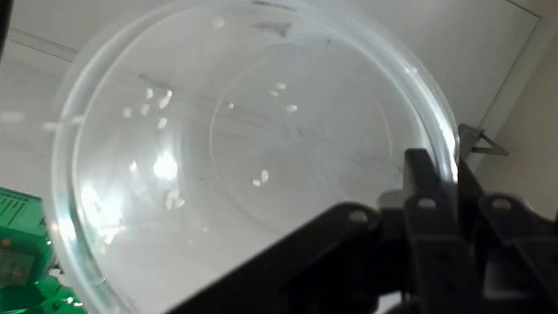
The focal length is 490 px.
depth of the surface at (116,136) (inches) = 8
more distant: the surface at (9,92) or the surface at (188,240) = surface at (9,92)
greater camera distance (the surface at (372,228), the surface at (185,119)) = surface at (185,119)
